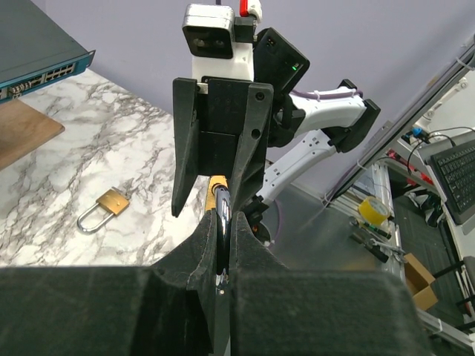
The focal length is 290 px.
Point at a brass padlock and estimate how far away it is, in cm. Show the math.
Pixel: (114, 202)
Edges: (79, 228), (124, 194)
Apparent size = sqrt((124 - 79)^2 + (228 - 194)^2) = 56 px
Real size: about 11.5 cm
Depth = focal length * real size / apparent size = 290 * 11.5 / 56 = 59.6 cm
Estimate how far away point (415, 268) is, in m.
1.25
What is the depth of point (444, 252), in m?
2.46
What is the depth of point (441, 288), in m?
2.15
